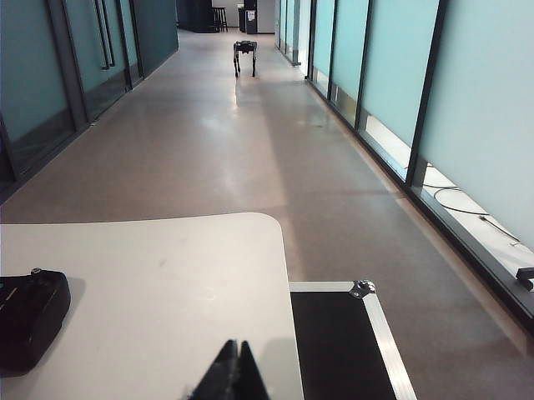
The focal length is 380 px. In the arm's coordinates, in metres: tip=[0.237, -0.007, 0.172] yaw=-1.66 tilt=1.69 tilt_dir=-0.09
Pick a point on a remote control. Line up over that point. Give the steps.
Remote control: pixel (29, 317)
Going straight down, the gripper lands: below the picture
Offset right in the picture ≈ -0.219 m
Offset up in the picture ≈ 0.198 m
Picture right, in the arm's axes = (cos(yaw), sin(yaw)) = (cos(-1.66), sin(-1.66)) = (-0.089, -0.996)
Picture up, in the arm's axes = (-sin(yaw), cos(yaw)) = (0.996, -0.089)
Move = offset right * picture right + offset up * picture up = -0.219 * (-0.089, -0.996) + 0.198 * (0.996, -0.089) = (0.217, 0.201) m
New position = tip + move = (0.237, -0.007) + (0.217, 0.201) = (0.454, 0.194) m
Length of the move = sqrt(0.217^2 + 0.201^2) = 0.296 m
Lined up before moving (within 0.02 m)? 0.296 >= 0.02, so no
